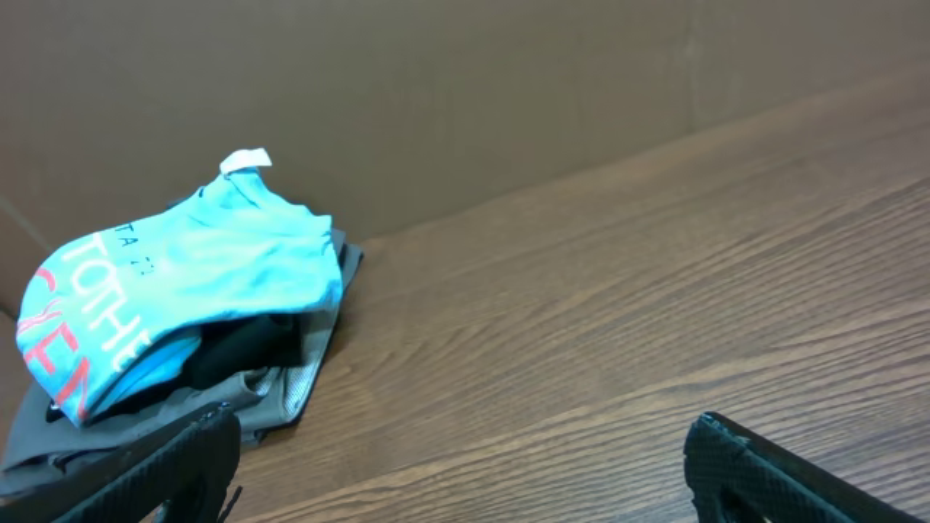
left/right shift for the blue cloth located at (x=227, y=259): left 7.7 inches
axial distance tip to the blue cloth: 10.9 inches
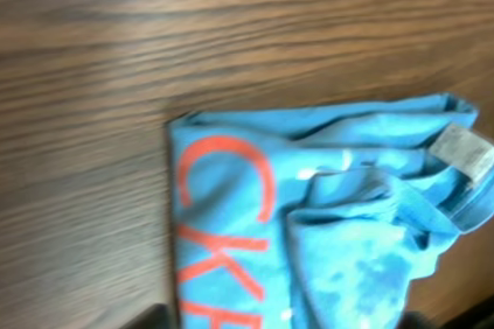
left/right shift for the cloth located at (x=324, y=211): right 0.8 inches
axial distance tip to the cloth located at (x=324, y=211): 4.1 inches
